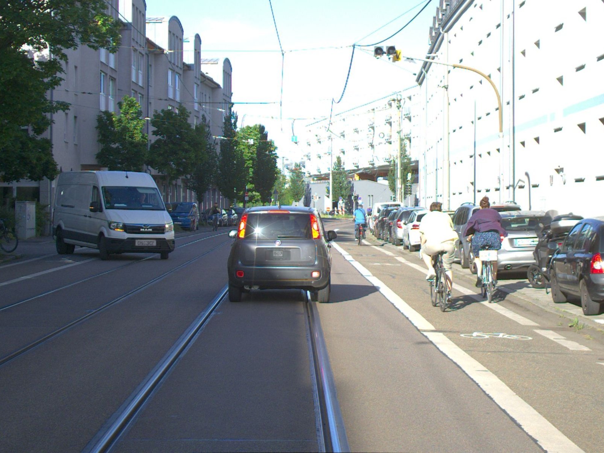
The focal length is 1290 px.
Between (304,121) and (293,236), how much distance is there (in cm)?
6016

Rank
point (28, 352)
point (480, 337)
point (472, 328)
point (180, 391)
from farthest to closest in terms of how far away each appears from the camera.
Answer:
point (472, 328)
point (480, 337)
point (28, 352)
point (180, 391)

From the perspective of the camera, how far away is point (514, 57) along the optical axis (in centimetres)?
4769

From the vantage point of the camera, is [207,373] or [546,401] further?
[207,373]

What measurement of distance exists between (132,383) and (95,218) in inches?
1088

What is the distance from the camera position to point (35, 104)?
119 feet

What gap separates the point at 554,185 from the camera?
4019cm

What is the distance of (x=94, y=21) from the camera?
1463 inches

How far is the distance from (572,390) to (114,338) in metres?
5.58

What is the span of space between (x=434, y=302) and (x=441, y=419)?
12.0m

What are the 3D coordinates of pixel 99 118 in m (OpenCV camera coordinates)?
(-11.16, -5.89, 71.11)

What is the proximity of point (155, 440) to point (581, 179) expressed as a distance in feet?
96.3

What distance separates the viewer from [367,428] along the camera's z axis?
9.00 m

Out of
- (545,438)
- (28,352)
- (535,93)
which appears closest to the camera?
(545,438)

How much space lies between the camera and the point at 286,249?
19.5m

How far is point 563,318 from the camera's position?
19.1 metres

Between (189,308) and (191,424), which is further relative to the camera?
(189,308)

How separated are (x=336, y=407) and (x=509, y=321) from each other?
8.71 meters

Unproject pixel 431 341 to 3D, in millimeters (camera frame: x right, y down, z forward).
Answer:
(1508, 1335, 15109)

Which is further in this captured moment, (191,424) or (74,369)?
(74,369)

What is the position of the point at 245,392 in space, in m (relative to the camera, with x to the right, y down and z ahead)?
(-0.46, 1.35, 10.60)

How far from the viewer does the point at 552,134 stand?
40560mm

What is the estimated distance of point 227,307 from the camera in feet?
64.2
